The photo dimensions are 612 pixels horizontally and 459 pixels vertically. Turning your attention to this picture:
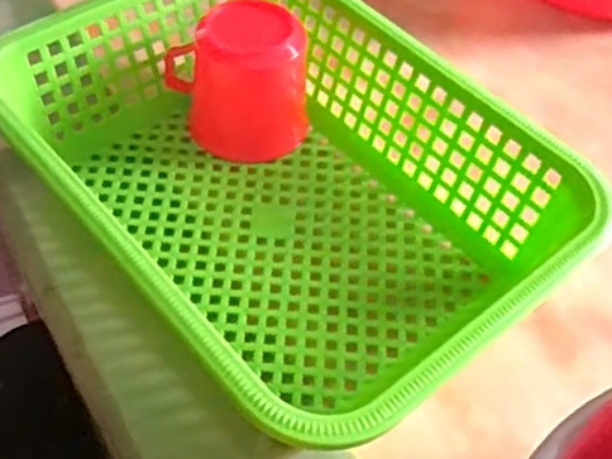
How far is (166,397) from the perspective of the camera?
0.392 metres

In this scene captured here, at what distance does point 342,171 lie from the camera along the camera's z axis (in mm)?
494

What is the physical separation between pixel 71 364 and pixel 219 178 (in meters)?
0.143

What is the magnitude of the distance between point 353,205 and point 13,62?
211mm

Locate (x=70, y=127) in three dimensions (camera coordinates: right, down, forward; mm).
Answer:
(-145, -63, 478)

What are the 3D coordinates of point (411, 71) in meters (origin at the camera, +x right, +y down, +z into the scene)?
(0.061, -0.091, 0.455)

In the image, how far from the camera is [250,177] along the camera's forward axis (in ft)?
1.578

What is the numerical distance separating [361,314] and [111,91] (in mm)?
211

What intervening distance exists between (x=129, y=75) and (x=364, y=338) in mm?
224

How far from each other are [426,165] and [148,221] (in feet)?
0.551

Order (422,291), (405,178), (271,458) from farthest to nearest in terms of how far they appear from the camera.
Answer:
1. (405,178)
2. (422,291)
3. (271,458)

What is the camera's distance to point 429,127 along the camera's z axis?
1.503ft

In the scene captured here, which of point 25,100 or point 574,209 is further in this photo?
point 25,100

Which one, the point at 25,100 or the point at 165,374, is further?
the point at 25,100

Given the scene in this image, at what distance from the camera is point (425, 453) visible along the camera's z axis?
0.387m

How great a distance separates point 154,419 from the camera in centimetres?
38.4

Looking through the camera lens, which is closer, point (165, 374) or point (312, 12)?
point (165, 374)

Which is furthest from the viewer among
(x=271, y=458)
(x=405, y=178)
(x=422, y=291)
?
(x=405, y=178)

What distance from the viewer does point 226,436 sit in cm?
37.9

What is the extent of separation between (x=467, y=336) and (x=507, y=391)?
0.313ft

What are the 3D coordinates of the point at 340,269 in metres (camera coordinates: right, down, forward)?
(0.019, 0.023, 0.443)

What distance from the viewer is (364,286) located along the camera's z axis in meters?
0.437

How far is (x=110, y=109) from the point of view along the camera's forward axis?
0.493 m
